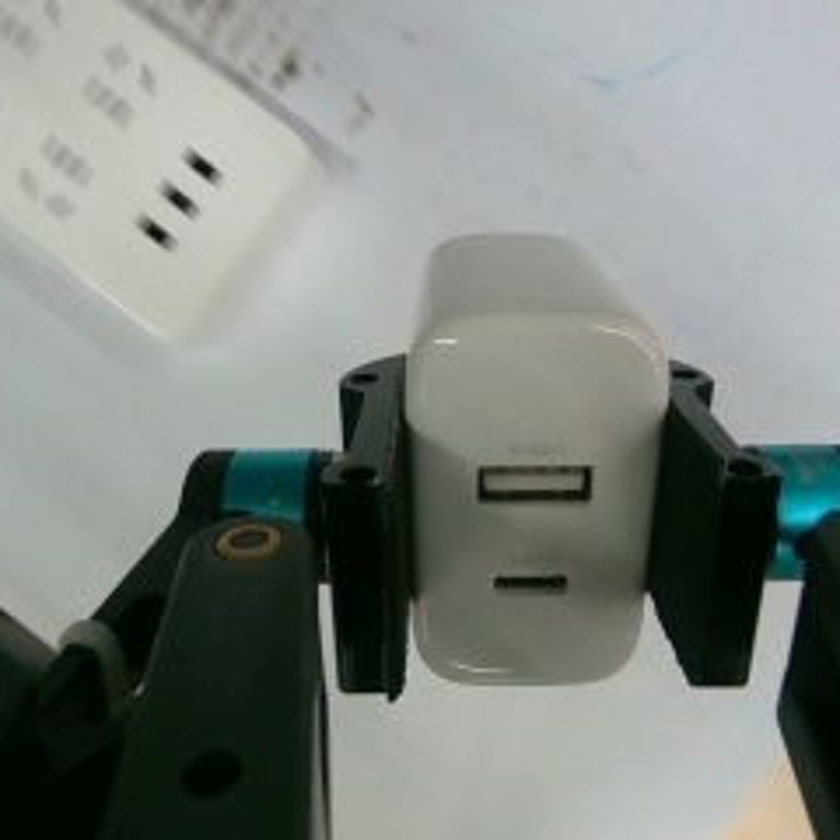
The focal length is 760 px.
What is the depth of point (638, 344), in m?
0.092
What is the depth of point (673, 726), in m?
0.287
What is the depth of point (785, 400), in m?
0.279
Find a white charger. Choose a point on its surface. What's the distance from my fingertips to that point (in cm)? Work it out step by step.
Where the fingertips would meet: at (503, 463), depth ≈ 11.2 cm
White charger: at (533, 393), depth ≈ 9.4 cm
Ahead = object depth - fingertip depth = 9.4 - 11.2 = -1.8 cm
Right of the fingertips ≈ 0.2 cm
Down from the fingertips ≈ -1.0 cm
Straight-line distance = √(ahead² + right² + down²) = √((-1.8)² + 0.2² + (-1.0)²) = 2.1 cm
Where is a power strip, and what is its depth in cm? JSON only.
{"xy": [113, 148], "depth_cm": 26.1}
